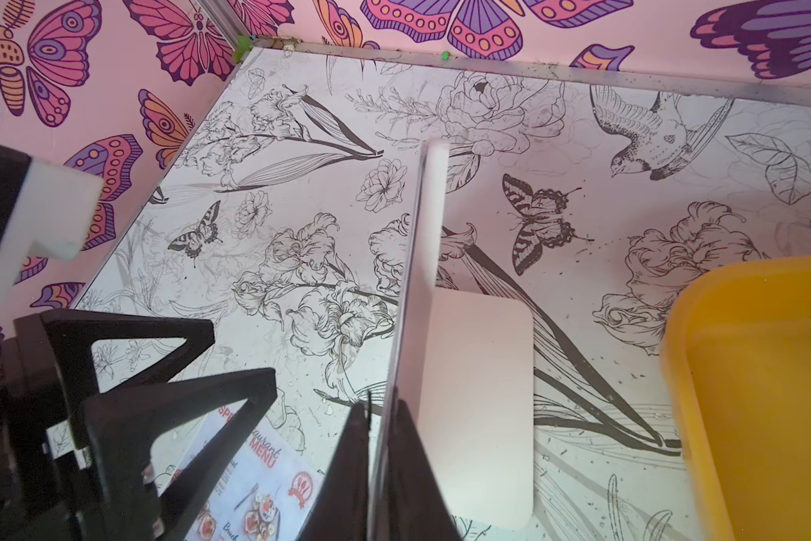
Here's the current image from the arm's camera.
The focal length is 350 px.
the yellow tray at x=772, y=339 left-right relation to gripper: Right.
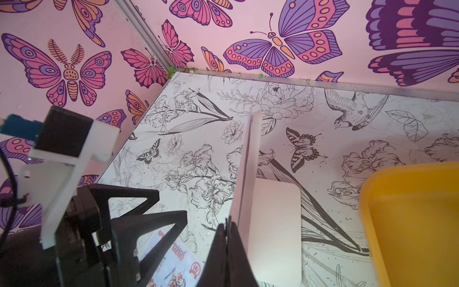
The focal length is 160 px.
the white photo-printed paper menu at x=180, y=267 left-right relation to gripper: Left.
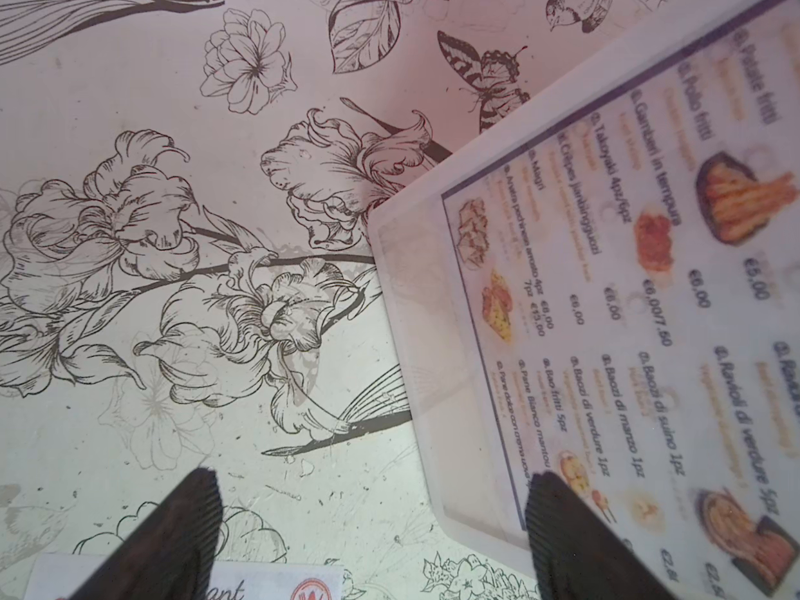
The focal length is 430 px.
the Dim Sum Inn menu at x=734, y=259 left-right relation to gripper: Right.
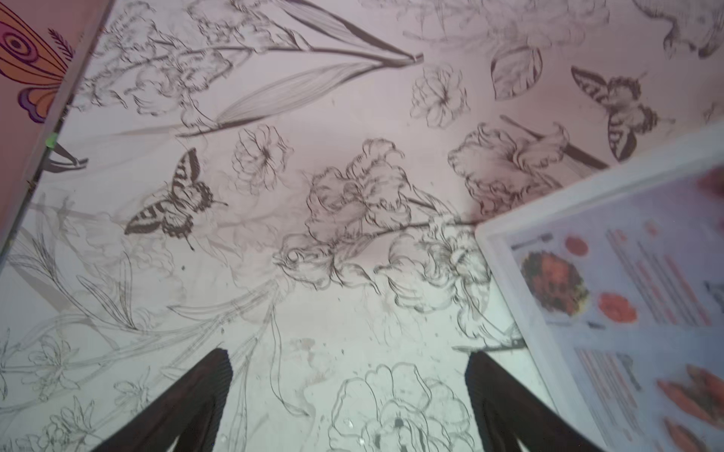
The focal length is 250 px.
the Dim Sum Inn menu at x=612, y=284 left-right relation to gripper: Right.
